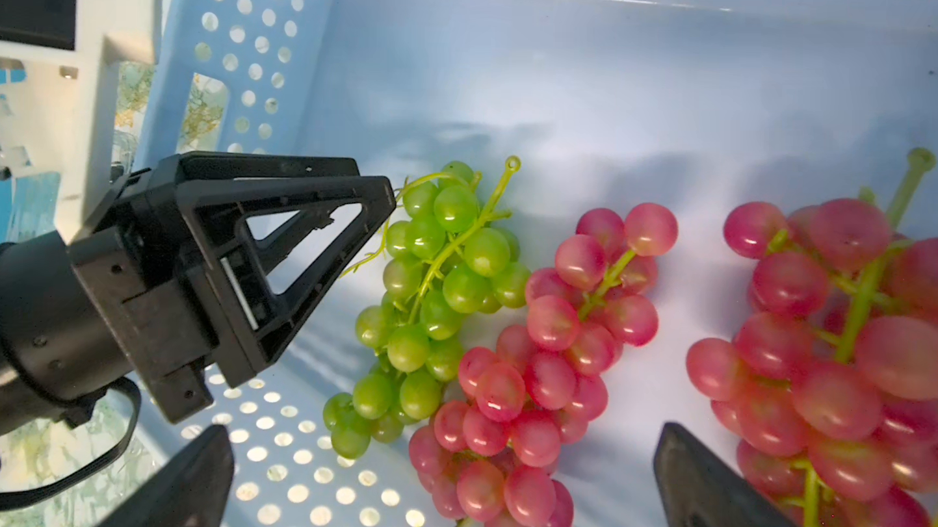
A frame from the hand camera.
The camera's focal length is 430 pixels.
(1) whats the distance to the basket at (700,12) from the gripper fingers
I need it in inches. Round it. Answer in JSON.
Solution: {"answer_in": 7}
